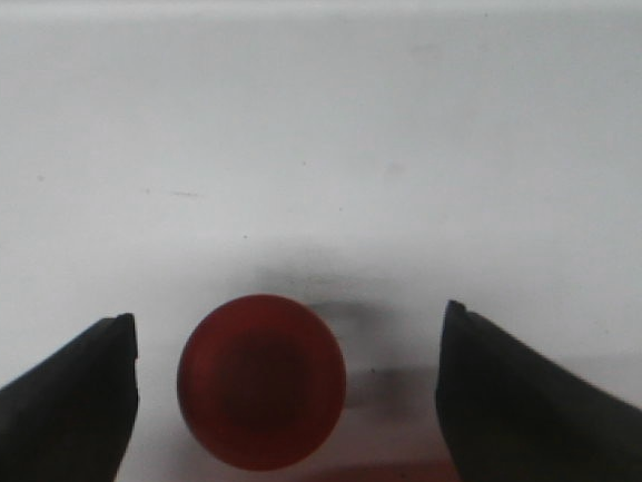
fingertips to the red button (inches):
left 0.2; up 0.2; back 0.1
